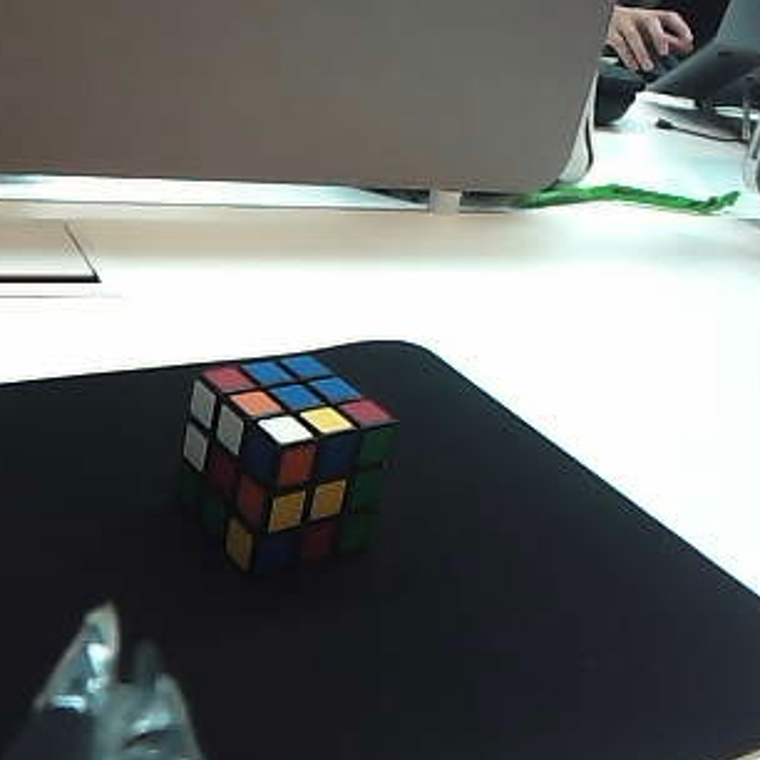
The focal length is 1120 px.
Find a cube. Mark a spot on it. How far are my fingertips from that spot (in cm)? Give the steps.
Where the fingertips would meet: at (112, 690), depth ≈ 9.5 cm
Cube: at (286, 445), depth ≈ 40.2 cm
Ahead = object depth - fingertip depth = 40.2 - 9.5 = 30.7 cm
Right of the fingertips ≈ 3.2 cm
Down from the fingertips ≈ 3.6 cm
Straight-line distance = √(ahead² + right² + down²) = √(30.7² + 3.2² + 3.6²) = 31.1 cm
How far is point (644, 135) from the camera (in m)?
1.27
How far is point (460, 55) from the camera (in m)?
0.82
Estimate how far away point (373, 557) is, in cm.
43.6
